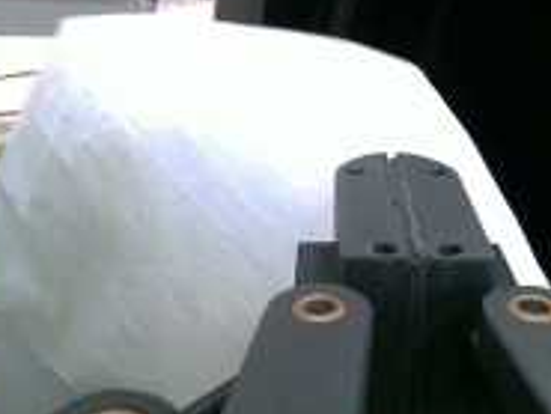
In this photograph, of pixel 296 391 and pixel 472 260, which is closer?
pixel 296 391

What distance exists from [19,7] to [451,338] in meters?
2.041

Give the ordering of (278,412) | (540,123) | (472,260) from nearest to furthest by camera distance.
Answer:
(278,412) < (472,260) < (540,123)

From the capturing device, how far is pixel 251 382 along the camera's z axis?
63 millimetres

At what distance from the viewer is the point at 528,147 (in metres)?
1.365

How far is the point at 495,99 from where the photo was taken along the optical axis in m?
1.427

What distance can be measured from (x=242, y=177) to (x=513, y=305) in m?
0.084

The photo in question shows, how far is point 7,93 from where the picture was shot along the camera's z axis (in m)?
2.199

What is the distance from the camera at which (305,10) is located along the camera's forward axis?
185.7 centimetres

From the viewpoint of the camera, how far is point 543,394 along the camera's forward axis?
2.35 inches

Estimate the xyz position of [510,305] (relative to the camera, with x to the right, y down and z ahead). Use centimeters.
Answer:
(2.8, 1.2, 7.4)

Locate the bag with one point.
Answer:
[168,198]

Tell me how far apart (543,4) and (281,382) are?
4.616 feet

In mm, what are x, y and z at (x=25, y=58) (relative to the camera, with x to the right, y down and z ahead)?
(-901, -541, 2482)

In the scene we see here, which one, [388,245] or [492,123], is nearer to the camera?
[388,245]

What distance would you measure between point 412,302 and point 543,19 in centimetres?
137.8

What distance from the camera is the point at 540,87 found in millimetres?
1320

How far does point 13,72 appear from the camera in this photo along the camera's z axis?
234.7 centimetres
